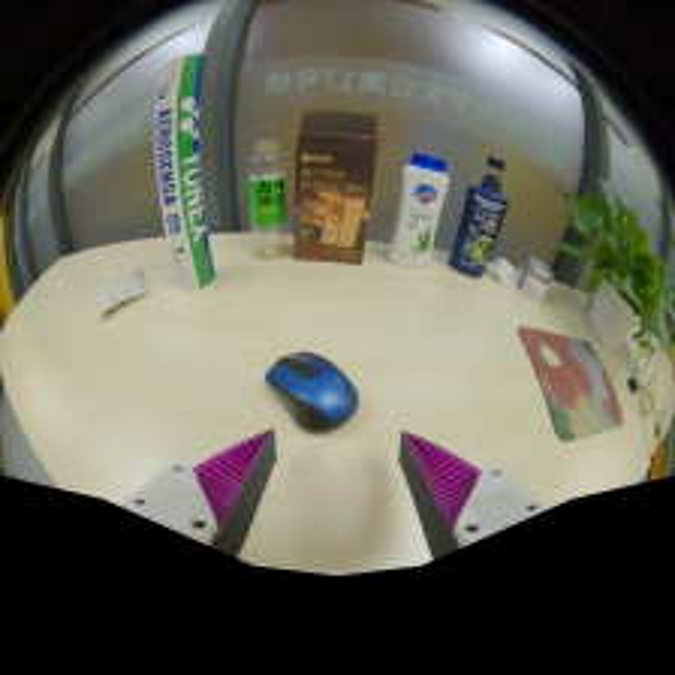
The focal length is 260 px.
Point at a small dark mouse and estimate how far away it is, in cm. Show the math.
Location: (320, 396)
Edge pixels: (287, 408), (339, 372)
Apparent span = √((339 − 287)² + (408 − 372)²) = 63 px
Physical span ≈ 5.5 cm
Depth = focal length × physical span / apparent span = 260 × 5.5 / 63 = 22.7 cm
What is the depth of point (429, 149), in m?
0.444
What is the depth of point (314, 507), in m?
0.175
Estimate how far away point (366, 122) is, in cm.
27.4
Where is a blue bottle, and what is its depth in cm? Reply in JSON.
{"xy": [486, 209], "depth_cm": 35.4}
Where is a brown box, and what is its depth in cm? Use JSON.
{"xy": [335, 152], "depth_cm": 30.7}
